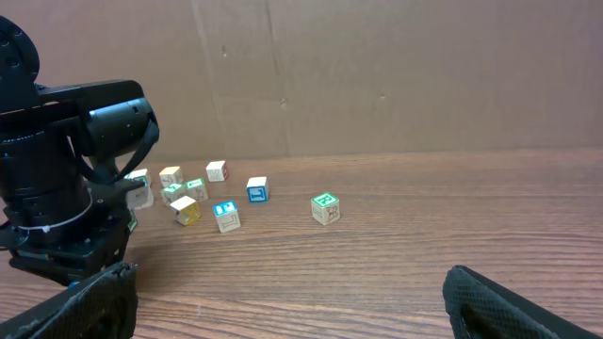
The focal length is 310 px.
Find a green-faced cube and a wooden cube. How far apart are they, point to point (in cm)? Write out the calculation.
Green-faced cube: pixel (323, 202), depth ≈ 41.8 cm
Wooden cube: pixel (185, 206), depth ≈ 45.5 cm
Difference in the image plane ≈ 20.4 cm
Depth difference = 45.5 - 41.8 = 3.7 cm
Distance = √(difference in the image plane² + depth difference²) = √(20.4² + 3.7²) = 20.7 cm
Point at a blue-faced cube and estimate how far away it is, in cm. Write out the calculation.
Position in the image: (258, 191)
Edges: (258, 177), (258, 201)
Apparent span = 201 - 177 = 24 px
Actual span ≈ 4.0 cm
Distance = focal length × actual span / apparent span = 310 × 4.0 / 24 = 51.7 cm
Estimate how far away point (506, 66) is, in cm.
50.6
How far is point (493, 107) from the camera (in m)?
0.54
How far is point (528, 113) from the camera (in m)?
0.53
